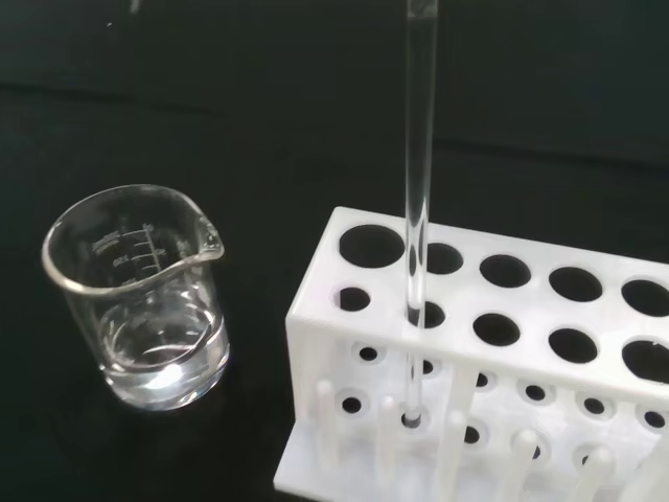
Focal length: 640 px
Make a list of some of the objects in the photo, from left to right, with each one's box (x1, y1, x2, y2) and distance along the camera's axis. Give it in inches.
1. glass beaker: [42, 185, 229, 410]; 12.9 in
2. white test tube rack: [275, 208, 669, 502]; 9.4 in
3. clear glass rod: [403, 0, 438, 428]; 6.8 in

